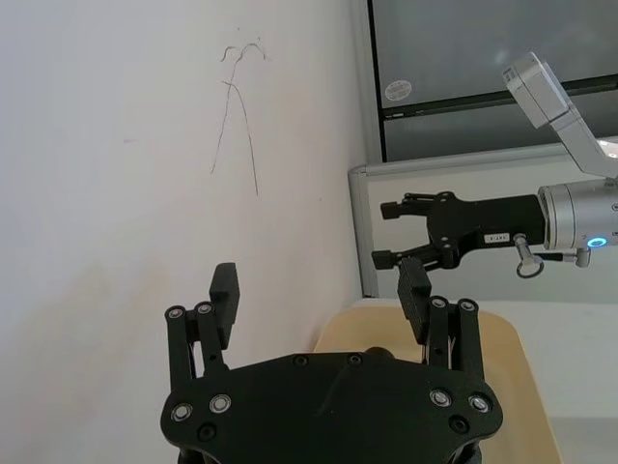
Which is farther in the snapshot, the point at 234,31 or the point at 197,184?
the point at 234,31

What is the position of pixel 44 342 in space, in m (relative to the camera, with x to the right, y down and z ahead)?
(-0.121, 0.050, 0.173)

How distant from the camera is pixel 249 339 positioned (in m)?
0.371

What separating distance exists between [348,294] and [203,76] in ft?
2.229

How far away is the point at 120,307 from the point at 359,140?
1088mm

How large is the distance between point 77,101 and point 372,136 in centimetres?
114.4

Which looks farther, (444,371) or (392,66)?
(392,66)

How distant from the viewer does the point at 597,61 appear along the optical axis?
1093mm

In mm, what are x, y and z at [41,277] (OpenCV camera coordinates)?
(-121, 20, 171)

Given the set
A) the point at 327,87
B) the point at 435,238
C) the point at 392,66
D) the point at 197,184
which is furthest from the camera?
the point at 392,66

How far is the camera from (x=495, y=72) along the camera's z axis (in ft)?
3.782

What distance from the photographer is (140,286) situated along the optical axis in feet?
0.767

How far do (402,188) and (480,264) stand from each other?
275mm

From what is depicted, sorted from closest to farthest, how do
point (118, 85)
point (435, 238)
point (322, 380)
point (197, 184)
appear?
point (322, 380) → point (118, 85) → point (197, 184) → point (435, 238)

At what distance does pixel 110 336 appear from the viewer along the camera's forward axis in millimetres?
210

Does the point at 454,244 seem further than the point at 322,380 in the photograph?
Yes

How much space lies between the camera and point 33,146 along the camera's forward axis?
164 mm

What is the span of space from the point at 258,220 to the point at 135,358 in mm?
206

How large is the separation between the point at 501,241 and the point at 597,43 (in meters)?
1.133

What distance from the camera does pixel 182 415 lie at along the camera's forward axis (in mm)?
106

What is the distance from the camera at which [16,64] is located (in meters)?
0.156

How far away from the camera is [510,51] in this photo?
1.124m

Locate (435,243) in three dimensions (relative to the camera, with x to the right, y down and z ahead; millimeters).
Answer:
(111, 9, 333)
